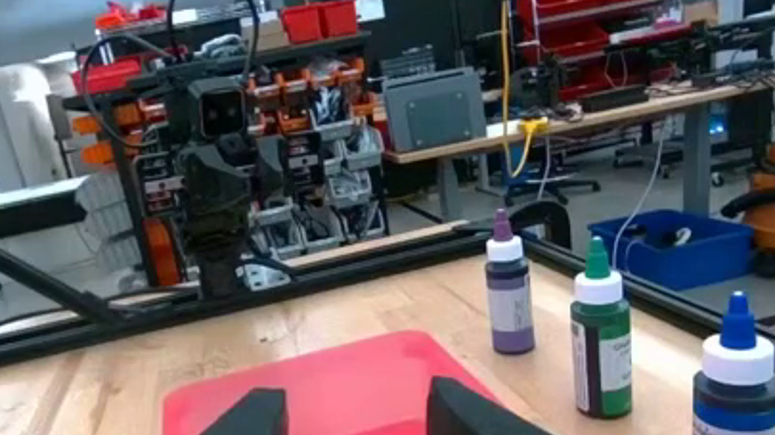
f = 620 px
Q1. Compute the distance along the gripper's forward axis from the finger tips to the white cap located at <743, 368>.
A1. 15.0 cm

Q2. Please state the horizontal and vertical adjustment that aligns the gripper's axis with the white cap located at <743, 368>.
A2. 18.9 cm right, 7.1 cm down

